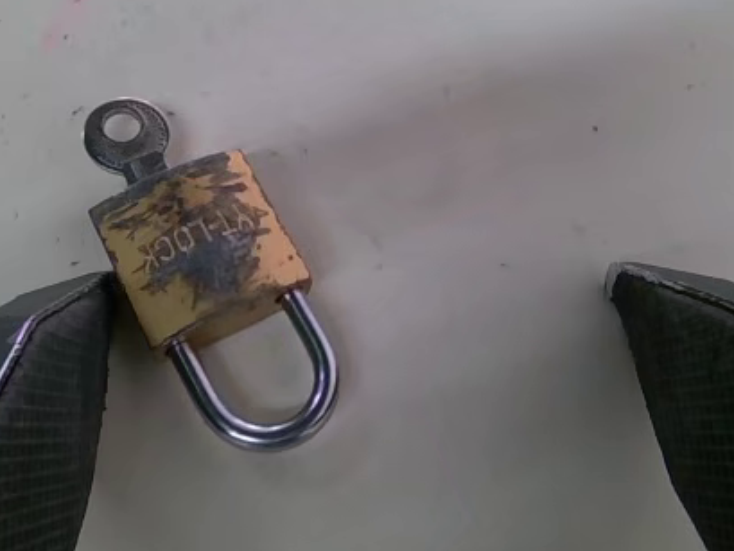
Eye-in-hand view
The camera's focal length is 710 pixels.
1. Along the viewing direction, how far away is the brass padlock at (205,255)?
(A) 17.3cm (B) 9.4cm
B
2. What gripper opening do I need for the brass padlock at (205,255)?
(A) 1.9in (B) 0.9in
B
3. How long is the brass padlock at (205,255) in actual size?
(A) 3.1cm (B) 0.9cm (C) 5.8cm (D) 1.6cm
C
